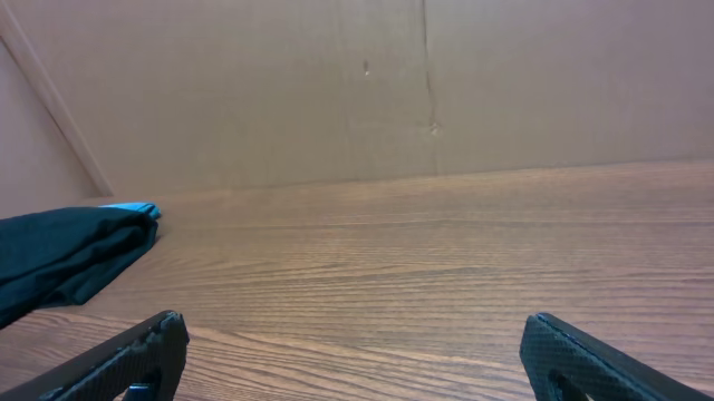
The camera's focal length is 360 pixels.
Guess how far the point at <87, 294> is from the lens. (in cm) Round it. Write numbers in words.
Fifty centimetres
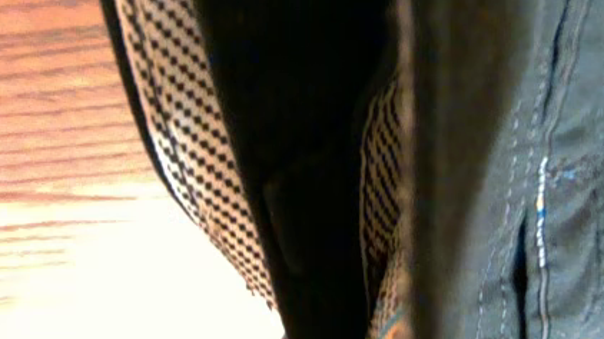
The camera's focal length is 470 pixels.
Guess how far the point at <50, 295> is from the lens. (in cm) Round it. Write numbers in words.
Seventeen centimetres
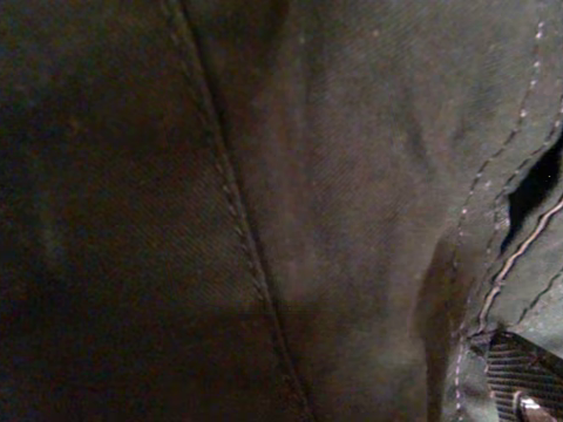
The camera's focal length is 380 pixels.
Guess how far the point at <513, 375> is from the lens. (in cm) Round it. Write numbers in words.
Eight centimetres
